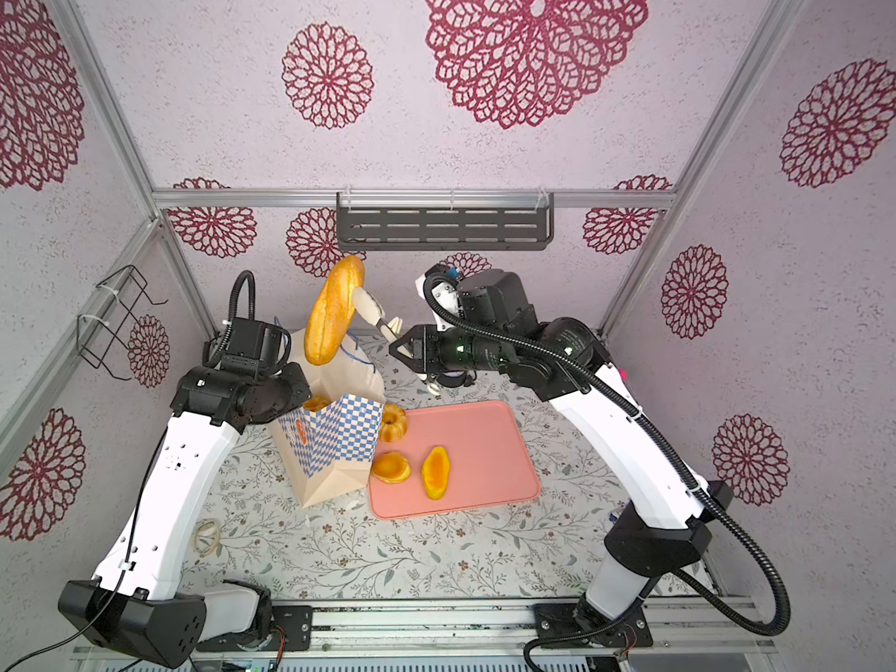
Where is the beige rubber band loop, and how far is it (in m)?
(197, 527), 0.857 m
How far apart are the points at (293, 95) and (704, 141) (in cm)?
83.3
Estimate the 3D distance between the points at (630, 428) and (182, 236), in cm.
105.5
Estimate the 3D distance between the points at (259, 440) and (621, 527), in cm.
78.9
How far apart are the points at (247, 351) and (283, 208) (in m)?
0.588
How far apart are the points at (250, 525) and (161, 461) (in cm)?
50.2
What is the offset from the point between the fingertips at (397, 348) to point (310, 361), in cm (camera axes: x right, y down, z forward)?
-15.2, 1.7, 9.3
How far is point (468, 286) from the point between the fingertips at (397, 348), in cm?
20.5
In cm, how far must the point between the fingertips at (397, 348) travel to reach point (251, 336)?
21.9
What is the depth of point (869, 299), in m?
0.593
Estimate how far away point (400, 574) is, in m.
0.820
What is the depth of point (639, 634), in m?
0.742
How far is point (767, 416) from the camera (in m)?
0.755
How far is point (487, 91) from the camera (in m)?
0.803
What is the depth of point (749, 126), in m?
0.795
